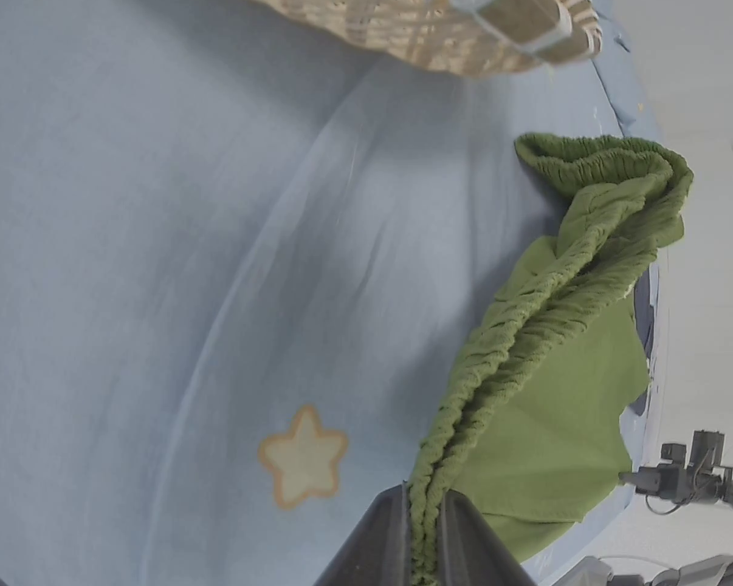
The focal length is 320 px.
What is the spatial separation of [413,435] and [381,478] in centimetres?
2.6

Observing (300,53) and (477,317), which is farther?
(477,317)

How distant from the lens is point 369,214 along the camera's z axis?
0.134m

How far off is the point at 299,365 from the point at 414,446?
0.072 metres

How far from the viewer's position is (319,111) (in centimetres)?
12.2

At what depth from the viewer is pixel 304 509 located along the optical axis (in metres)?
0.104

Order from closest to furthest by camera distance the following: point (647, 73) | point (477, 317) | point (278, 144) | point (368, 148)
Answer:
point (278, 144) < point (368, 148) < point (477, 317) < point (647, 73)

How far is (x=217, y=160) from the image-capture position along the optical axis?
9.9 cm

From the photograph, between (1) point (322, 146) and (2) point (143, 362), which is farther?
(1) point (322, 146)

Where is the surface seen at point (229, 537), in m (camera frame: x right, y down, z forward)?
(-0.051, 0.082, 0.087)

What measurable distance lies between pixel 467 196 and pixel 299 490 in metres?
0.169

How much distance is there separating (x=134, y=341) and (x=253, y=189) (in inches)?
2.40

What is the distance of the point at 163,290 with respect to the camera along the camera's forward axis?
0.088 m

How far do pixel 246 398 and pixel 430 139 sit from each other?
0.488 ft

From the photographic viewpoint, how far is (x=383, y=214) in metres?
0.139

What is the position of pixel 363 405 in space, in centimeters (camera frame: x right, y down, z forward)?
(-0.2, 4.6, 12.5)

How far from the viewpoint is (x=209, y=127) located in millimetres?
98

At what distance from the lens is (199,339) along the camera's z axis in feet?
0.305

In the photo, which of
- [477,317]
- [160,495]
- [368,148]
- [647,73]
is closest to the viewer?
[160,495]

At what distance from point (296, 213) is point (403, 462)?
0.387ft

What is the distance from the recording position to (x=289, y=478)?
10.3 centimetres

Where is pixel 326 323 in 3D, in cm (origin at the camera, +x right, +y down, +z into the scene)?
(-1.5, 1.1, 11.9)

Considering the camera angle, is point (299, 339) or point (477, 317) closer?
point (299, 339)
